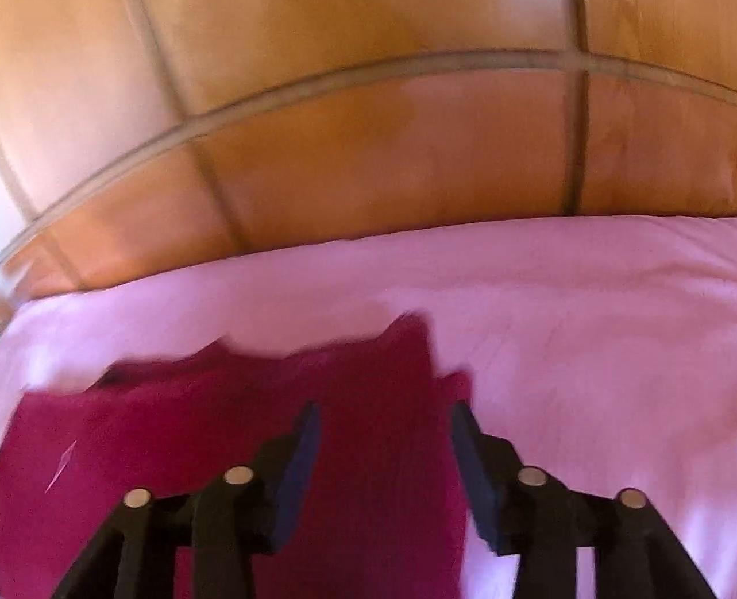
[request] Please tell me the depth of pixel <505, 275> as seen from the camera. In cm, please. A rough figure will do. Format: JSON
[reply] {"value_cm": 25}
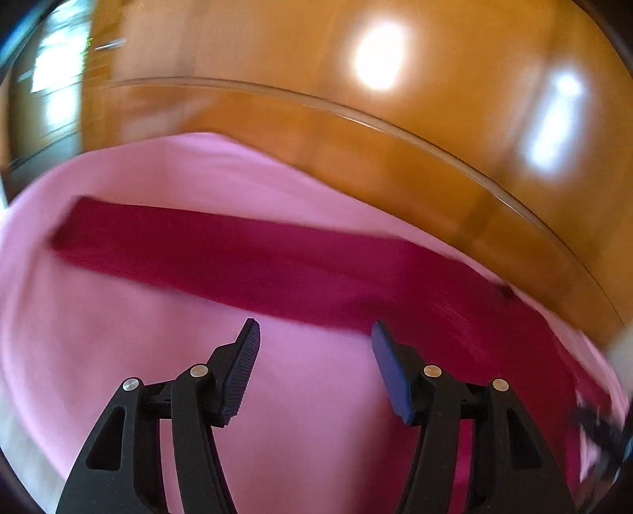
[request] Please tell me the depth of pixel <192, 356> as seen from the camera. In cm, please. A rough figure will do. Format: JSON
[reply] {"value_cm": 15}
